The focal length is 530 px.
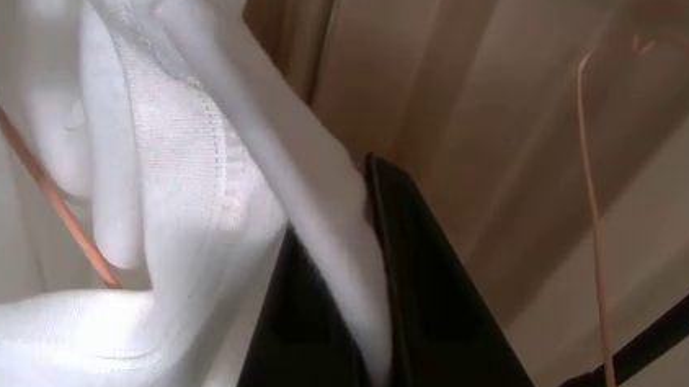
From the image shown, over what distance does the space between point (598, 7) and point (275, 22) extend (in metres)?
0.422

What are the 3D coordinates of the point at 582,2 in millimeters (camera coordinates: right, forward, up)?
(235, 528, 189)

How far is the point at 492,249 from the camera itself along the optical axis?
0.800m

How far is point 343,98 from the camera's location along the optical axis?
2.467 ft

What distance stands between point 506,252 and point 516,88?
0.264 metres

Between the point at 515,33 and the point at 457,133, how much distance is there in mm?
150

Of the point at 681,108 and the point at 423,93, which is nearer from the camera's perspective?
the point at 681,108

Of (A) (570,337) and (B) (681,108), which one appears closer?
(B) (681,108)

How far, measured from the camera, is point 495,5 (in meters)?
0.564

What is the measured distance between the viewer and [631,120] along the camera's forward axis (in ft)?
1.872

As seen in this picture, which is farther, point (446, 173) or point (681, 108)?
point (446, 173)

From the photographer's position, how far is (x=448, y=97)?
0.674m

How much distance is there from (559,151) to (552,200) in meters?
0.070

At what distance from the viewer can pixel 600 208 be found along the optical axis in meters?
0.641

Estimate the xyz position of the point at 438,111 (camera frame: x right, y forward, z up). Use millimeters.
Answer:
(123, 697, 107)

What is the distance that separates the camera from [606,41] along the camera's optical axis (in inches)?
21.29

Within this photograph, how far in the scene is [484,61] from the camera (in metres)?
0.606

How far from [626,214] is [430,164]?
24.6 cm

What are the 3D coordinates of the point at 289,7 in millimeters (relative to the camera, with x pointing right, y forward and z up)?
(-76, 724, 258)

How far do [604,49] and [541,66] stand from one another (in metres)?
0.067

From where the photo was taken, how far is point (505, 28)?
57.7 centimetres
